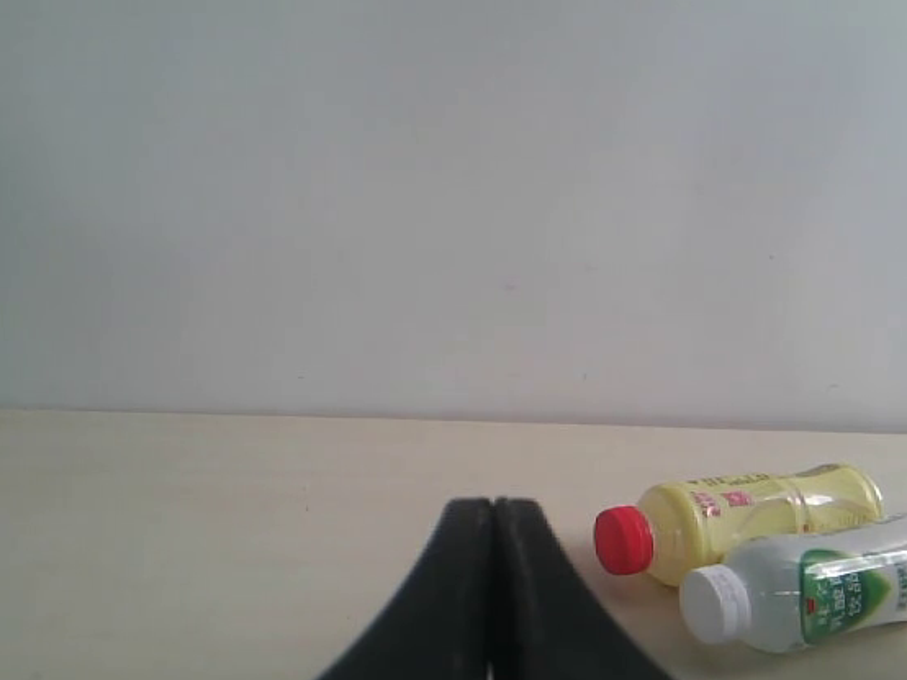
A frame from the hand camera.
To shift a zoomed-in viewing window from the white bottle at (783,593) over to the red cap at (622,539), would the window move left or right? left
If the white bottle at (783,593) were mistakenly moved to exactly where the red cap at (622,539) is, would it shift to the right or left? left
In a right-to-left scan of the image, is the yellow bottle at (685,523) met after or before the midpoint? before
